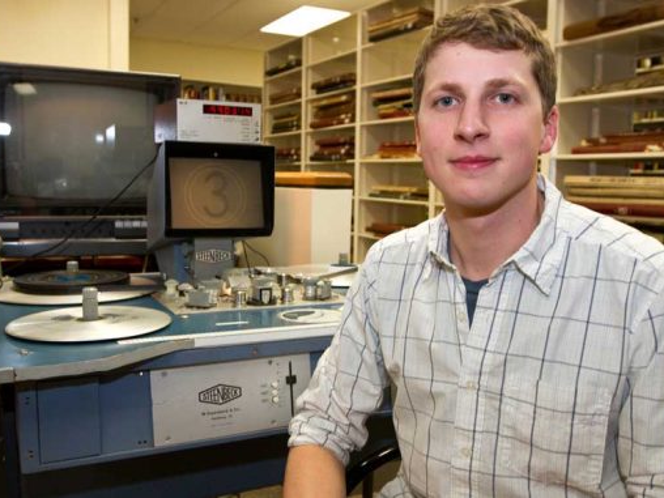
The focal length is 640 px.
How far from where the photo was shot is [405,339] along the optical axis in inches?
41.6

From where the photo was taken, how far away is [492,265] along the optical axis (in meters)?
1.02

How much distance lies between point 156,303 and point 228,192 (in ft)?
1.11

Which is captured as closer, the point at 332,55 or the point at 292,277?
the point at 292,277

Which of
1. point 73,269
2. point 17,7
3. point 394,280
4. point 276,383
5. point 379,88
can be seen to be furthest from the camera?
point 379,88

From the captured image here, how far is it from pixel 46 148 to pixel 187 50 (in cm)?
562

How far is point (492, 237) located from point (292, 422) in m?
0.46

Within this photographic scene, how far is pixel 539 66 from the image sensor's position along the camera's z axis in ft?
3.13

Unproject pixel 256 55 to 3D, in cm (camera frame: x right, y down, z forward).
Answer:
(-87, -224, 744)

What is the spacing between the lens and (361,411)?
111cm

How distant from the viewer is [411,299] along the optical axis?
1077 mm

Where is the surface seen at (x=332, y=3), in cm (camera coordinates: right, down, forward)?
(0, -202, 527)

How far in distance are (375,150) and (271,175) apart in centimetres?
314

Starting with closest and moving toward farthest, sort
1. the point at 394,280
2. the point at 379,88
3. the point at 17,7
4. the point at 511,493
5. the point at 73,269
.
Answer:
the point at 511,493
the point at 394,280
the point at 73,269
the point at 17,7
the point at 379,88

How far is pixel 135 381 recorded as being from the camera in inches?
48.5

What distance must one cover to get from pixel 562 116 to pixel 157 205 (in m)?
2.31

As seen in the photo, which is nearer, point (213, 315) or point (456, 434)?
point (456, 434)

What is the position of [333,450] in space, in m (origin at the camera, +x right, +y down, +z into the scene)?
(0.00, 0.34, 1.08)

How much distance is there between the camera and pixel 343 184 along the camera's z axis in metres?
2.20

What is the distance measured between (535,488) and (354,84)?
13.4 ft

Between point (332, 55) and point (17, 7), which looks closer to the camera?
point (17, 7)

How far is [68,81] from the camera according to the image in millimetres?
1819

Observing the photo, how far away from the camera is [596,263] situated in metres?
0.92
